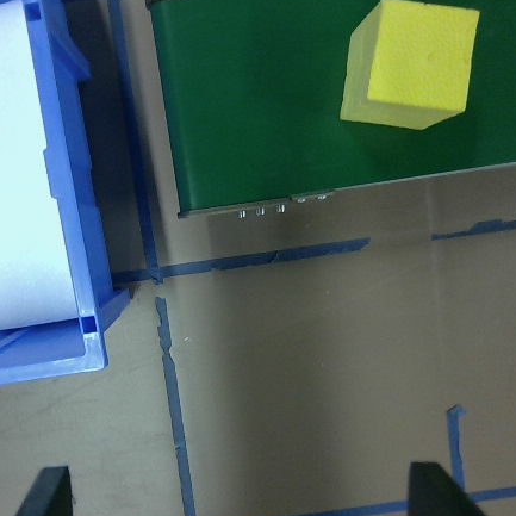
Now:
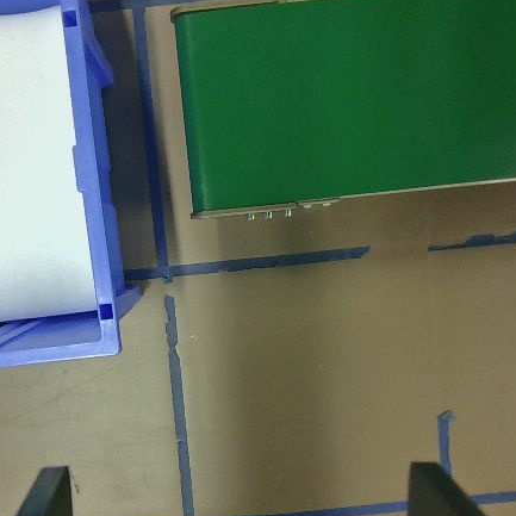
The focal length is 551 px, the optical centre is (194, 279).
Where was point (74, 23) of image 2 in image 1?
[38, 16]
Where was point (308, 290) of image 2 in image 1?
[305, 286]
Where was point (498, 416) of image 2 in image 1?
[509, 409]
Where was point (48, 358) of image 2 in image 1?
[29, 376]
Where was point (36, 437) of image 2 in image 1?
[29, 449]
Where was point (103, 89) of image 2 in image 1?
[79, 84]
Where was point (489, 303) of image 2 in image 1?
[496, 292]
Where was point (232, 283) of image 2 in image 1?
[226, 281]
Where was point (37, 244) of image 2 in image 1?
[18, 251]
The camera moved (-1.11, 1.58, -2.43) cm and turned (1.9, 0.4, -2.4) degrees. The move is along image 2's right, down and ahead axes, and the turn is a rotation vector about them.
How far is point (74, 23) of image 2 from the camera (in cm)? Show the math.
In image 1: (38, 16)
Lens distortion: small
Corrected for the turn = (38, 16) rotated by (-1.9, -0.4, 2.4) degrees = (47, 31)
Disparity in x = 47 - 74 = -27 px
Pixels from centre = 47 - 194 = -147 px
Depth = (focal length * move right - pixels from centre * move ahead) / disparity = (551 * (-1.11) - (-147) * (-2.43)) / (-27) = (-611.61 - 357.21) / (-27) = -968.82 / (-27) = 35.9 cm
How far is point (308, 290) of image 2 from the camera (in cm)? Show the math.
In image 1: (305, 286)
Lens distortion: small
Corrected for the turn = (305, 286) rotated by (-1.9, -0.4, 2.4) degrees = (300, 309)
Disparity in y = 309 - 290 = 19 px
Pixels from centre = 309 - 279 = 30 px
Depth = (focal length * move down - pixels from centre * move ahead) / disparity = (551 * 1.58 - 30 * (-2.43)) / 19 = (870.58 - (-72.9)) / 19 = 943.48 / 19 = 49.7 cm
